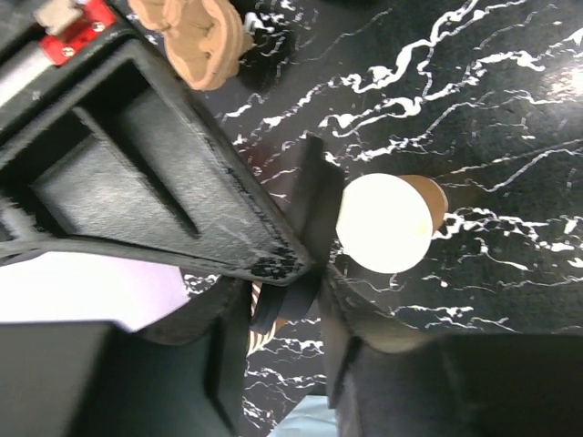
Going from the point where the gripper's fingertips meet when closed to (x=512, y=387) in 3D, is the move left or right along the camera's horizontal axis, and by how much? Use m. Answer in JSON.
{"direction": "right", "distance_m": 0.021}

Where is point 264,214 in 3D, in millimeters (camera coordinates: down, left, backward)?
(-2, 9, -108)

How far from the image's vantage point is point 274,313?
128 mm

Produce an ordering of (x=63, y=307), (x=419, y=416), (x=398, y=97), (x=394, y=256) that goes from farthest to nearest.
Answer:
(x=63, y=307)
(x=398, y=97)
(x=394, y=256)
(x=419, y=416)

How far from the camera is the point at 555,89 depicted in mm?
284

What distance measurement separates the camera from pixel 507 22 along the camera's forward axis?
0.293 metres

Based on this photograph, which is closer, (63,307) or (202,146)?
(202,146)

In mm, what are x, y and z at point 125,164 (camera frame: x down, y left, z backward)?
(-16, 48, -101)

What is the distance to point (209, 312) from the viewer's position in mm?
86

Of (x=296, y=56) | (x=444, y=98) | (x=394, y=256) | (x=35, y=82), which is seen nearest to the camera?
(x=35, y=82)

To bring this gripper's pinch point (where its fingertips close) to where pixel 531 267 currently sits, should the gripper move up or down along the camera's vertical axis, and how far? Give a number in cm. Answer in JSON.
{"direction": "down", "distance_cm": 2.3}

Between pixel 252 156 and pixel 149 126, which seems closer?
pixel 149 126

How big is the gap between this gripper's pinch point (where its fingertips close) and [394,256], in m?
0.180

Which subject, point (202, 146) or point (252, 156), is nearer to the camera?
point (202, 146)

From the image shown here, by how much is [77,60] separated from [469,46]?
33.0cm

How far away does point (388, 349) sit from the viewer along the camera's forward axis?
4.3cm

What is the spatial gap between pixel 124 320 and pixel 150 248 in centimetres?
58.5

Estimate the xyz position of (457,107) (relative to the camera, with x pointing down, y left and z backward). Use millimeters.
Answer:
(-107, -155, -331)

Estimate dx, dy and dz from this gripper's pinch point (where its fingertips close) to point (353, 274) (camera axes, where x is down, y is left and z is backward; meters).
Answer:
(0.047, -0.079, -0.300)

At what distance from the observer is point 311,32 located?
1.334 ft

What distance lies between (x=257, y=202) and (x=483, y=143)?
29.5cm

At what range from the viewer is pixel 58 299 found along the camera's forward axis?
548 millimetres

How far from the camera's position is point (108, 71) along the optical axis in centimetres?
9.0

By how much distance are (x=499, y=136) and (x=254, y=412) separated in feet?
2.013

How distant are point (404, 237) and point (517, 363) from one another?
27.4 centimetres

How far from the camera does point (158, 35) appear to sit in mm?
578

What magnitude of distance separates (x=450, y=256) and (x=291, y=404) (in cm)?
38.5
